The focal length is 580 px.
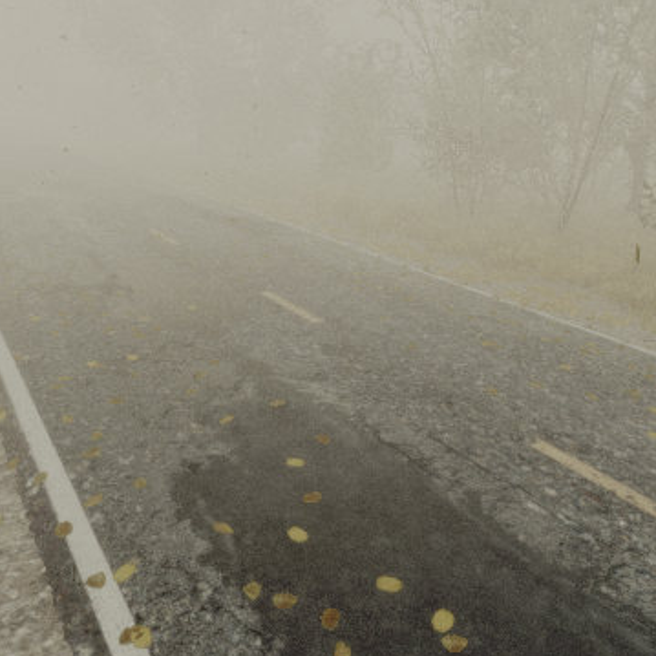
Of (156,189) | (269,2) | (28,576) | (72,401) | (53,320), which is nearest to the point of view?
(28,576)

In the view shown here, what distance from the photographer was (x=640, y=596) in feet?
11.9

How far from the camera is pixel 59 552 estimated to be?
3944 mm

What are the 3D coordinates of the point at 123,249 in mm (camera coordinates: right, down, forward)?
(-3852, -1493, 11052)

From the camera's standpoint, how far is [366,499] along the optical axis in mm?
4415

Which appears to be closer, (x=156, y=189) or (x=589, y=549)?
(x=589, y=549)

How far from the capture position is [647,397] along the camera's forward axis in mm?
6350

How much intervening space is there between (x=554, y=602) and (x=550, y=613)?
10 cm

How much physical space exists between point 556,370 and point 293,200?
47.8ft

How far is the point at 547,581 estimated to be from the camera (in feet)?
12.2

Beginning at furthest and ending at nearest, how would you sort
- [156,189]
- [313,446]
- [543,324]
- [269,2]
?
[269,2], [156,189], [543,324], [313,446]

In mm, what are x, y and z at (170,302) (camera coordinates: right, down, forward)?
(-2233, -374, 8356)

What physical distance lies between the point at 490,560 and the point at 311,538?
3.93ft

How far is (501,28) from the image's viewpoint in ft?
48.0

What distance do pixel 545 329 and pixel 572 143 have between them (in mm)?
7991

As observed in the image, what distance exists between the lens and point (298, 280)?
9.74m

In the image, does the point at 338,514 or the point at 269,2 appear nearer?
the point at 338,514

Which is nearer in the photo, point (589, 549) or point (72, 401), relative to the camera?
point (589, 549)

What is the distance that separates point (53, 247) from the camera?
11.0m

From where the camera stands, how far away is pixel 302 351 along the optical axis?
6.92 m

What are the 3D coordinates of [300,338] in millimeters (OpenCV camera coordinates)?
(-337, 129, 7291)

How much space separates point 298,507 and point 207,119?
29797 millimetres
